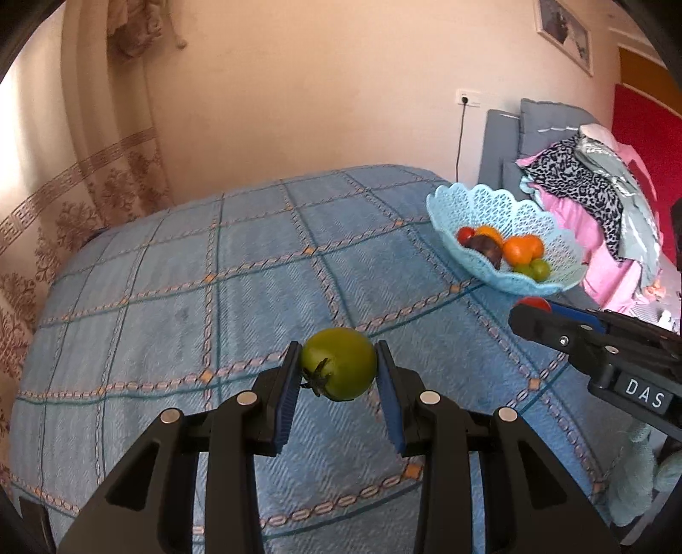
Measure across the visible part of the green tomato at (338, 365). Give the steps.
Actual span ≈ 3.2 cm
Opposite edges: (338, 327), (338, 401)
Span in pixels = 401 - 327 = 74 px
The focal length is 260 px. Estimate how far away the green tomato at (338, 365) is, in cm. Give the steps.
Distance from the camera = focal length * actual span / span in pixels = 260 * 3.2 / 74 = 11.2 cm
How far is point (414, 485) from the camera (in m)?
0.13
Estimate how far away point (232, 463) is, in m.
0.05
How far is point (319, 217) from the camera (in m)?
0.38
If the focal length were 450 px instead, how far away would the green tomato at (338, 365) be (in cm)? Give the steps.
Distance from the camera = focal length * actual span / span in pixels = 450 * 3.2 / 74 = 19.5 cm
